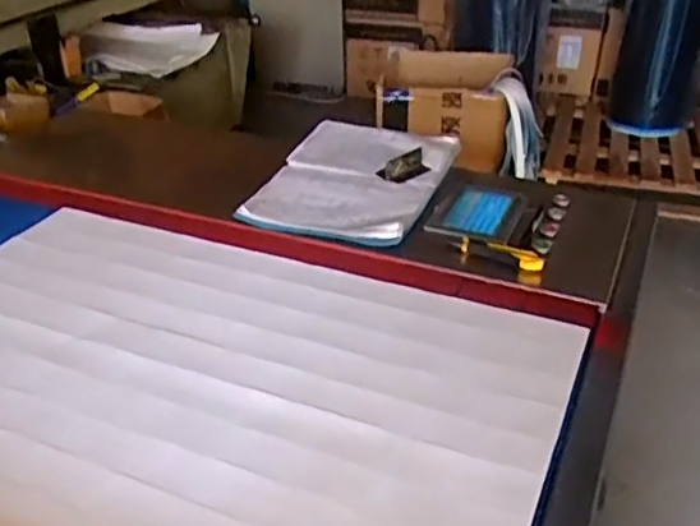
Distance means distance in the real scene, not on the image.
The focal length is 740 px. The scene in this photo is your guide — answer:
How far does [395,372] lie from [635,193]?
6.968ft

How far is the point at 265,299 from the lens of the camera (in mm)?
1063

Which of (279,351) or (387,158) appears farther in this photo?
(387,158)

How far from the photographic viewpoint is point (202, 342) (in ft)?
3.25

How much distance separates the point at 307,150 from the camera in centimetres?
144.2

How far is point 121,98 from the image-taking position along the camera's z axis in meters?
2.45

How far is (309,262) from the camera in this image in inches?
44.86

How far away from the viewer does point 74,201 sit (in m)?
1.34

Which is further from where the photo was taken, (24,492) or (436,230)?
(436,230)

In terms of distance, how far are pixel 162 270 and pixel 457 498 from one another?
0.60 meters

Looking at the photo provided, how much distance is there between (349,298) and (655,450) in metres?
0.92

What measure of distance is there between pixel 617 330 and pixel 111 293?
0.73 meters

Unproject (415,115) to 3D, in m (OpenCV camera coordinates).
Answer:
(0.199, -0.445, 2.224)

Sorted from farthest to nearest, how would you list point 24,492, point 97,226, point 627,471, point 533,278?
point 627,471 > point 97,226 > point 533,278 > point 24,492

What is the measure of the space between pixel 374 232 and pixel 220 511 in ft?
1.84

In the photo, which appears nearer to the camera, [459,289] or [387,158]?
[459,289]

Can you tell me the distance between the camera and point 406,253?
113.6 centimetres

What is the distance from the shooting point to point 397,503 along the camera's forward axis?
752 millimetres

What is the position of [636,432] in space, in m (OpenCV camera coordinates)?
(0.623, 0.368, 1.601)

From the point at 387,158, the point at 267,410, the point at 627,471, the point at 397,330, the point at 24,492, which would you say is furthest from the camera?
the point at 627,471

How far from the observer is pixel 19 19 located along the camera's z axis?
2.43 m

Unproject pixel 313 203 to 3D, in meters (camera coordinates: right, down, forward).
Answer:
(-0.064, -0.104, 1.295)

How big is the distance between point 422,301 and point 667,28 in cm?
172.6
